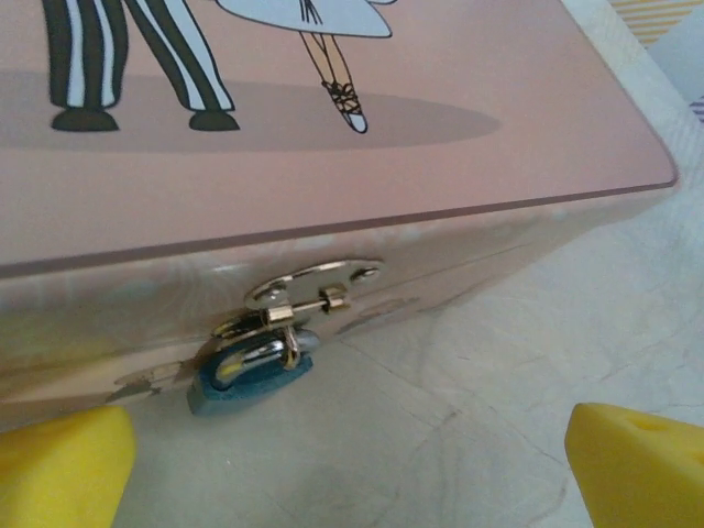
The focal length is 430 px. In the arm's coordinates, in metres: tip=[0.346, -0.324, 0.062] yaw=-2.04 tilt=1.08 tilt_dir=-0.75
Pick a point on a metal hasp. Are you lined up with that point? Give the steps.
Metal hasp: pixel (314, 288)
Where the gripper would land, going straight down: (284, 455)
Offset right in the picture ~ -0.022 m (as if seen from straight overhead; perspective puts the point's pixel right of the landing spot)
Offset up in the picture ~ 0.013 m
Picture right, in the arm's axes = (cos(yaw), sin(yaw)) = (cos(-2.04), sin(-2.04)) = (-0.452, -0.892)
Picture up, in the arm's axes = (-sin(yaw), cos(yaw)) = (0.892, -0.452)
Move = offset right * picture right + offset up * picture up = -0.022 * (-0.452, -0.892) + 0.013 * (0.892, -0.452) = (0.022, 0.014) m
New position = tip + move = (0.346, -0.324) + (0.022, 0.014) = (0.368, -0.310) m
Length of the move = sqrt(0.022**2 + 0.014**2) = 0.026 m
Lined up (within 0.02 m)? 0.026 >= 0.02, so no
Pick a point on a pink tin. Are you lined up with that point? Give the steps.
Pink tin: pixel (363, 144)
Where the gripper would land, going straight down: (284, 455)
Offset right in the picture ~ -0.022 m (as if seen from straight overhead; perspective puts the point's pixel right of the landing spot)
Offset up in the picture ~ 0.032 m
Picture right, in the arm's axes = (cos(yaw), sin(yaw)) = (cos(-2.04), sin(-2.04)) = (-0.452, -0.892)
Picture up, in the arm's axes = (-sin(yaw), cos(yaw)) = (0.892, -0.452)
Move = offset right * picture right + offset up * picture up = -0.022 * (-0.452, -0.892) + 0.032 * (0.892, -0.452) = (0.038, 0.005) m
New position = tip + move = (0.346, -0.324) + (0.038, 0.005) = (0.384, -0.319) m
Length of the move = sqrt(0.038**2 + 0.005**2) = 0.038 m
Lined up (within 0.02 m)? 0.038 >= 0.02, so no
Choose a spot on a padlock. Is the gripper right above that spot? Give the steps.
Padlock: pixel (237, 387)
Where the gripper would land, going straight down: (284, 455)
Offset right in the picture ~ -0.025 m
Offset up in the picture ~ 0.007 m
Picture right, in the arm's axes = (cos(yaw), sin(yaw)) = (cos(-2.04), sin(-2.04)) = (-0.452, -0.892)
Picture up, in the arm's axes = (-sin(yaw), cos(yaw)) = (0.892, -0.452)
Move = offset right * picture right + offset up * picture up = -0.025 * (-0.452, -0.892) + 0.007 * (0.892, -0.452) = (0.018, 0.019) m
New position = tip + move = (0.346, -0.324) + (0.018, 0.019) = (0.364, -0.305) m
Length of the move = sqrt(0.018**2 + 0.019**2) = 0.026 m
Lined up (within 0.02 m)? 0.026 >= 0.02, so no
